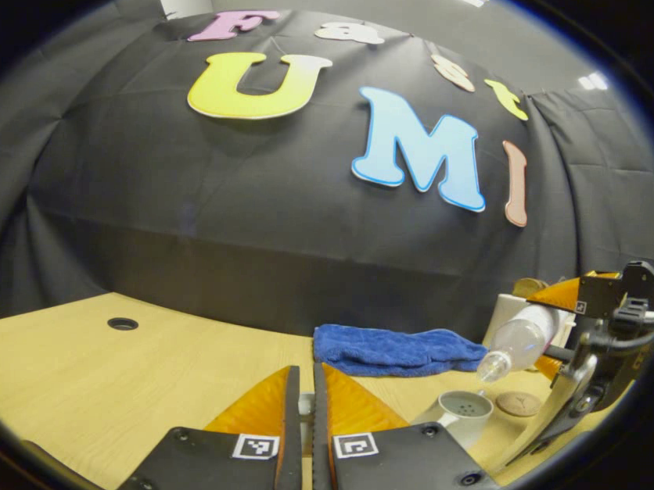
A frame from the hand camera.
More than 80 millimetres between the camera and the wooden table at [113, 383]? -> yes
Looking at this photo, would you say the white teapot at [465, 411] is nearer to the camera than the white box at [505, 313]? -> yes
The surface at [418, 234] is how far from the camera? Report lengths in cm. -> Depth: 55.0 centimetres.
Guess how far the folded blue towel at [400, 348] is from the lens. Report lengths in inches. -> Somewhere near 16.7 inches.
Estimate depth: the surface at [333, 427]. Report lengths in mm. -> 68 millimetres or so.
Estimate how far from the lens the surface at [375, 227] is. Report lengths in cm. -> 53.2 centimetres from the camera.
